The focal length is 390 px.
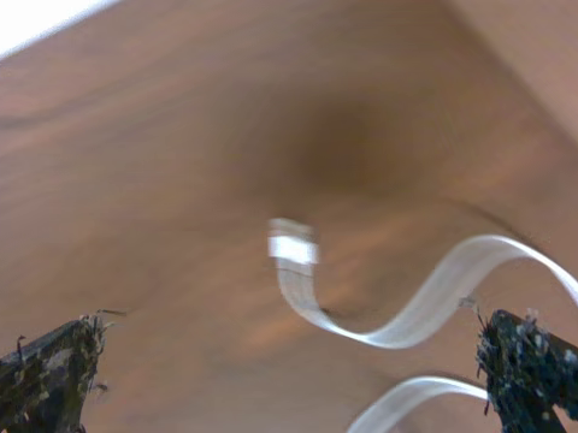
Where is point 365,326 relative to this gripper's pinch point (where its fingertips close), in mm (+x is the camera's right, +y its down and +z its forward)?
(52, 36, 158)

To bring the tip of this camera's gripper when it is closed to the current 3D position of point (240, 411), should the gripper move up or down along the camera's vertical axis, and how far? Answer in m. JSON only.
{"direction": "down", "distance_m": 0.090}

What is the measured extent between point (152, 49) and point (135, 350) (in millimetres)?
256

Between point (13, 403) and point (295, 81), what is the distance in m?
0.293

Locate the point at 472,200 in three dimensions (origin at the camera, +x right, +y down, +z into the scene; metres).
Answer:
(0.125, -0.011, 0.269)

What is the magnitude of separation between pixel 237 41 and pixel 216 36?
0.071 ft

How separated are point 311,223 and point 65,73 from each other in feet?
0.883

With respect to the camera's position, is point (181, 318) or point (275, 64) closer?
point (181, 318)

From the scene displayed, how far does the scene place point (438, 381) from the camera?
0.238 m

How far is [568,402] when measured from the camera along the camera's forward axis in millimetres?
68

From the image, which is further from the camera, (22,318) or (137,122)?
(137,122)

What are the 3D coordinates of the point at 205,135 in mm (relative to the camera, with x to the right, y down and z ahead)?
(-67, -65, 312)

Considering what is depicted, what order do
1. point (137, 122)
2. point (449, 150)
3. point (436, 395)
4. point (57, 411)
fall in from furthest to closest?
point (137, 122) → point (449, 150) → point (436, 395) → point (57, 411)

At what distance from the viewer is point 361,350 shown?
9.79 inches

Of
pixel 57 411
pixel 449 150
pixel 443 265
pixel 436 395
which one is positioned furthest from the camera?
pixel 449 150

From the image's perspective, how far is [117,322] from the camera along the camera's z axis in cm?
27.3

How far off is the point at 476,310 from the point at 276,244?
0.135 metres

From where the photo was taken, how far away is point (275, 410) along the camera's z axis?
9.61 inches

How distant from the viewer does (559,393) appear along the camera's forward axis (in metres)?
0.071

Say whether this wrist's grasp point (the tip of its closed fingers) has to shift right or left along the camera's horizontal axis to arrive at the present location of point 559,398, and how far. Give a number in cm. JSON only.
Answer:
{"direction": "right", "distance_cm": 5.1}

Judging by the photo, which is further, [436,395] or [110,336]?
[110,336]

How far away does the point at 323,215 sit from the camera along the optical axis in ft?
0.916

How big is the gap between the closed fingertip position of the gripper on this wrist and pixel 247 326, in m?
0.174

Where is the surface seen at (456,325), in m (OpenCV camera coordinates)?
(0.105, 0.068, 0.246)

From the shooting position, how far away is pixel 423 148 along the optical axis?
28.5 centimetres

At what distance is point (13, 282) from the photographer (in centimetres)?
29.3

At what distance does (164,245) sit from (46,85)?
0.203m
